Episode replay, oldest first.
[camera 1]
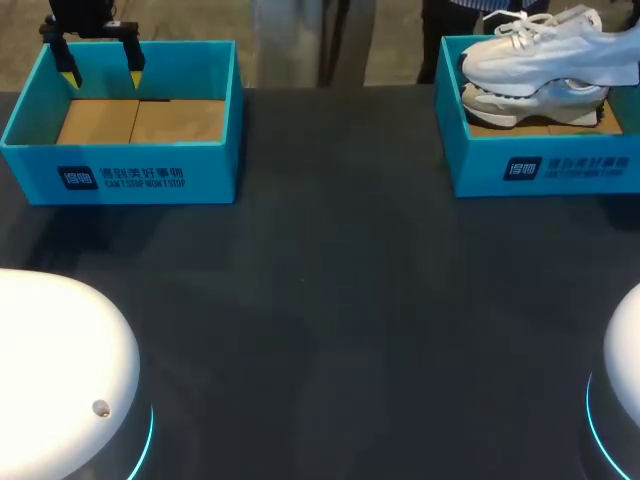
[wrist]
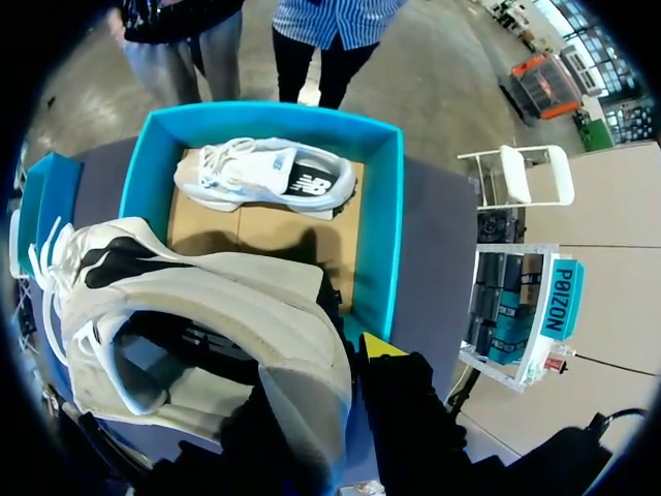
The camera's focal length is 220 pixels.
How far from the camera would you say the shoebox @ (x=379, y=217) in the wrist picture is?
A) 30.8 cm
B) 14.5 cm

A

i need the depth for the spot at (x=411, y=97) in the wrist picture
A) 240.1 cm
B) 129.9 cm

B

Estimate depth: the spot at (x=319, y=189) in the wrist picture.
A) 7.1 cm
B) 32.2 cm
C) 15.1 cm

B

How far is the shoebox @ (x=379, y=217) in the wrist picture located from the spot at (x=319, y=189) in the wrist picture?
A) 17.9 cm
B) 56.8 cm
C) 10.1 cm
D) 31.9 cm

C

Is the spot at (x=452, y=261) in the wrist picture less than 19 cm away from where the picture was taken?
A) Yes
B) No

B

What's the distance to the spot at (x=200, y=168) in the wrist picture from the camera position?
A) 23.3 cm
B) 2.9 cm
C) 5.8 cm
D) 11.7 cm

A

